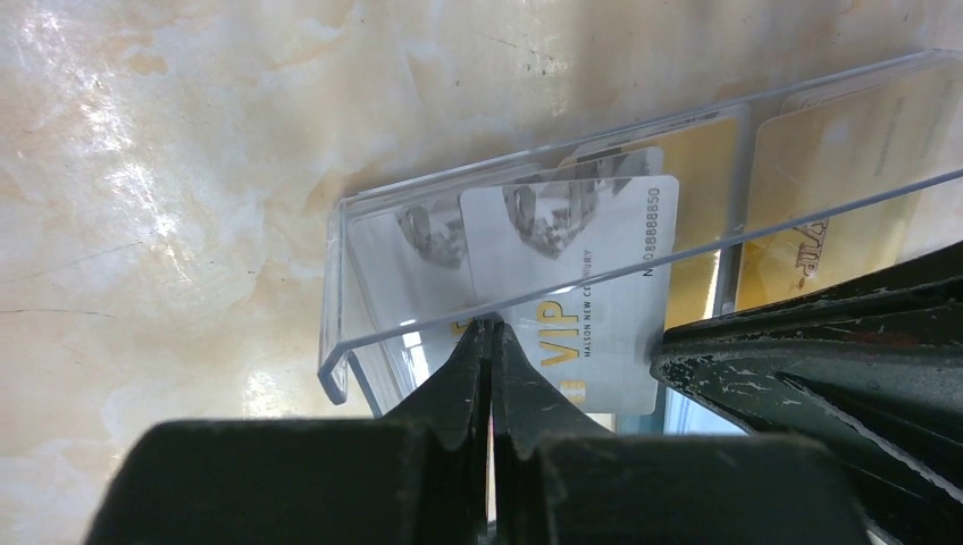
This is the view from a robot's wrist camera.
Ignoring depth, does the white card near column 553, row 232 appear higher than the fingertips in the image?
yes
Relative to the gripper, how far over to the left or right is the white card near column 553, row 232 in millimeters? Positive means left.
-16
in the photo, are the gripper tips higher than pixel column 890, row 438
yes
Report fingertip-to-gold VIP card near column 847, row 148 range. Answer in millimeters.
123
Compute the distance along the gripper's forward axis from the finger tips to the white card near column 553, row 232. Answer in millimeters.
6
